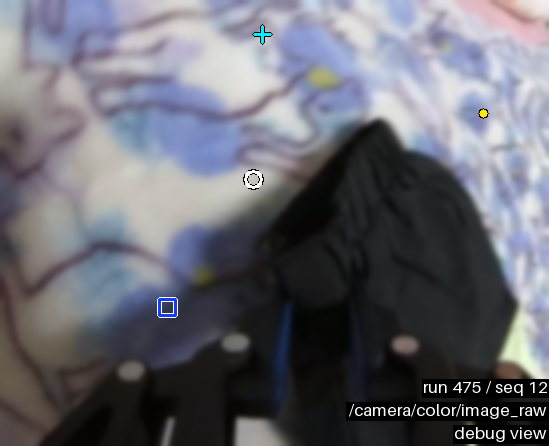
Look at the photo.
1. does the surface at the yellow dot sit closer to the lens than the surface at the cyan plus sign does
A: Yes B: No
B
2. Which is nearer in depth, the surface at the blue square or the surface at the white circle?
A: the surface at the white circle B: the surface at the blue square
B
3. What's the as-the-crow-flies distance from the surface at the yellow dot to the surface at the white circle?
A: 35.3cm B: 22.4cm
B
